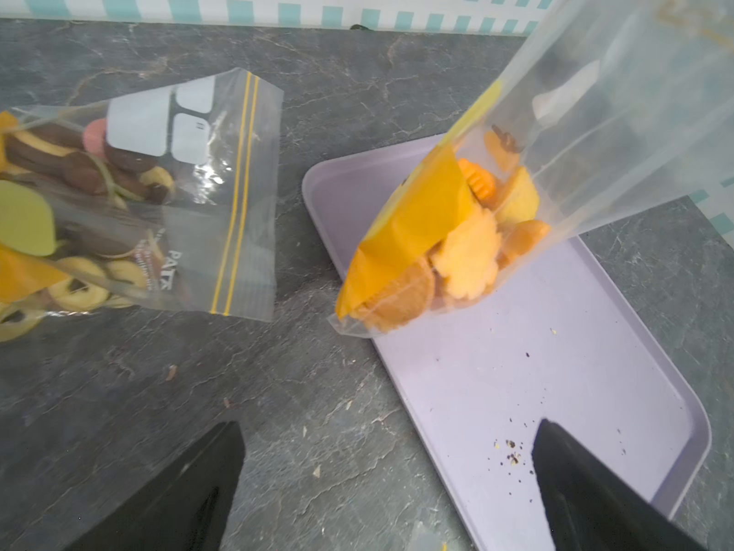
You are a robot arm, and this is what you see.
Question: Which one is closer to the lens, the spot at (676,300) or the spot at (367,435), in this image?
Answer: the spot at (367,435)

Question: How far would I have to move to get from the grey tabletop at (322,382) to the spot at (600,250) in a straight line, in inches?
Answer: 13.9 inches

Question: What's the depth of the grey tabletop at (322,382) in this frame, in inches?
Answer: 8.9 inches

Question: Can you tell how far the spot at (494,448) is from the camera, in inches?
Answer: 9.2 inches

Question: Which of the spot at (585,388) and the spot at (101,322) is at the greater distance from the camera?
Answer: the spot at (585,388)

